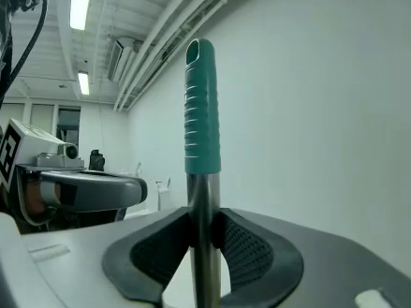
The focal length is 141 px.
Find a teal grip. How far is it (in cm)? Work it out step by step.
Position in the image: (200, 111)
Edge pixels: (184, 107), (217, 106)
Apparent size = √((217 − 184)² + (107 − 106)²) = 33 px
Real size ≈ 2.3 cm
Distance from the camera = focal length × real size / apparent size = 141 × 2.3 / 33 = 9.8 cm
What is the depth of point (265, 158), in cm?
89.1
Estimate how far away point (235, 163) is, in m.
1.079
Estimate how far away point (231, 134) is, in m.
1.118
